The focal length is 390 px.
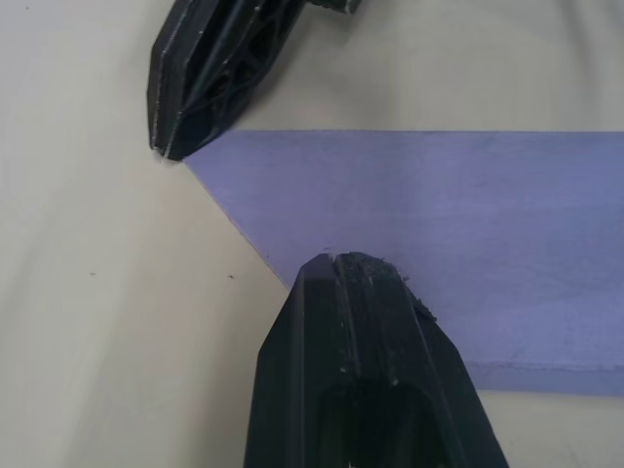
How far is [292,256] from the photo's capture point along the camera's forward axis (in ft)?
0.328

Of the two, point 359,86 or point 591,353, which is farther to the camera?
point 359,86

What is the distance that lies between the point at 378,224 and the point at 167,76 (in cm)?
7.0

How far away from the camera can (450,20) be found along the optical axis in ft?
0.471

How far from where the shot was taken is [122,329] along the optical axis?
9.6 cm

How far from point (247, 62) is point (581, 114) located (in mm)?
107

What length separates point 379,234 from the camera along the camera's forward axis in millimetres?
102

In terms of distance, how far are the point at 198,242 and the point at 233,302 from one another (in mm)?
21

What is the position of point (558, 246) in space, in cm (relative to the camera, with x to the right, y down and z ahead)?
(6.2, 0.3, 9.6)

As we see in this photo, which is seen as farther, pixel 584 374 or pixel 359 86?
pixel 359 86

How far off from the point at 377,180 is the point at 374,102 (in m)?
0.033

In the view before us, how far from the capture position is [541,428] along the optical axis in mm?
80

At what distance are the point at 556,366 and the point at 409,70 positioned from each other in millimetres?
101

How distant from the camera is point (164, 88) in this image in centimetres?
10.4

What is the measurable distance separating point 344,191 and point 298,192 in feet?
0.042

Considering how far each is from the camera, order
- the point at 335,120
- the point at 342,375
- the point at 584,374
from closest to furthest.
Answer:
1. the point at 342,375
2. the point at 584,374
3. the point at 335,120

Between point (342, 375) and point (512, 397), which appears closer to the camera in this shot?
point (342, 375)

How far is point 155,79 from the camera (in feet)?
0.346

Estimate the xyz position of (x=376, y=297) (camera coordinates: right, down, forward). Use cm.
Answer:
(1.1, 1.2, 6.9)

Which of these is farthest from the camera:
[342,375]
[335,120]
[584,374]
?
[335,120]

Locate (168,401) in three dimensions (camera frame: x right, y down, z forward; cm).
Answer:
(-3.3, 3.8, 8.6)

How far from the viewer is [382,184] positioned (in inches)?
4.28

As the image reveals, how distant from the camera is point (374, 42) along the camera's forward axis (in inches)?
5.46
